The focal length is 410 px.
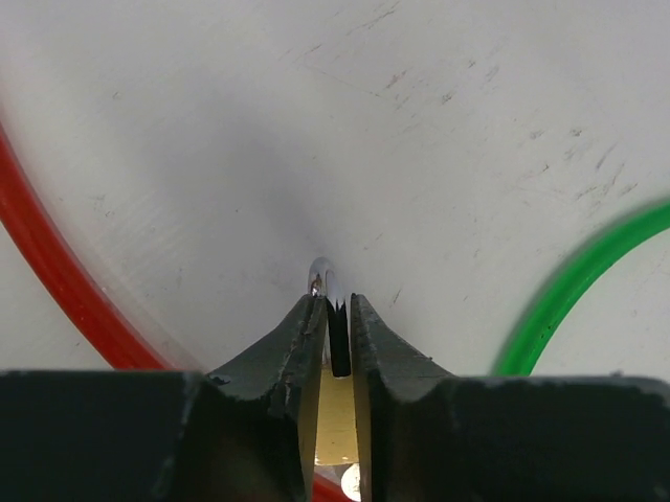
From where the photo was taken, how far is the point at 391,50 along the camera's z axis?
0.596ft

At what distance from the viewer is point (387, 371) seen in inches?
3.11

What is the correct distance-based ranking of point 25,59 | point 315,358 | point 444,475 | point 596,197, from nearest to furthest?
point 444,475
point 315,358
point 25,59
point 596,197

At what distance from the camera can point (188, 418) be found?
3.2cm

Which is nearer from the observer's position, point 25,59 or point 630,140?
point 25,59

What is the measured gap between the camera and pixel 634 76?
0.675ft

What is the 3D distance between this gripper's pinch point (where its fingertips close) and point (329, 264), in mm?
28

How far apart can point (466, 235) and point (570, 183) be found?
6.1cm

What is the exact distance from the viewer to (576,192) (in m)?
0.20

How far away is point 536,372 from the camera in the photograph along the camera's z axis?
0.635 ft

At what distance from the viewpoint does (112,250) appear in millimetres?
159

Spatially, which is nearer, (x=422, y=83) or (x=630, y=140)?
(x=422, y=83)

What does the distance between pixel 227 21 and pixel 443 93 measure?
0.322 feet

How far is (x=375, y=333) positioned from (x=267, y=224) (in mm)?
84

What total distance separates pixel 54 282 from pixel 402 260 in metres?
0.14

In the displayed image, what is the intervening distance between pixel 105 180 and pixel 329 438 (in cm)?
13.3

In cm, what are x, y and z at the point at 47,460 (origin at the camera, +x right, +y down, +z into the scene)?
(-2.1, 1.5, 3.0)

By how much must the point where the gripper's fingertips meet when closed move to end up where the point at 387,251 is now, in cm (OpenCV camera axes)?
(2.3, -2.0, 3.1)

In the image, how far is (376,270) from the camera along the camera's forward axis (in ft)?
0.59

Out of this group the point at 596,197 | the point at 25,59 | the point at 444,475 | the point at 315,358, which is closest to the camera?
the point at 444,475

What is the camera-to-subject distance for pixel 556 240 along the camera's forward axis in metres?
0.20

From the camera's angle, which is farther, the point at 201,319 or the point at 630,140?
the point at 630,140

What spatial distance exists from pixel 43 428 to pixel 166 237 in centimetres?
14.1

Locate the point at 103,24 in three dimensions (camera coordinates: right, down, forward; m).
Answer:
(-0.092, -0.091, 0.160)

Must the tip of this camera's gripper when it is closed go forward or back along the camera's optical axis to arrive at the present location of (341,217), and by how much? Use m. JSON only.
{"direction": "forward", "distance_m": 0.027}

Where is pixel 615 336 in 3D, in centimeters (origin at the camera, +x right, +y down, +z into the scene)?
(13.9, 4.0, 20.2)

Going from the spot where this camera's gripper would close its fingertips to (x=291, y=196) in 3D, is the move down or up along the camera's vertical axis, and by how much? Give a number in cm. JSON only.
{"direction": "up", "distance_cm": 4.3}
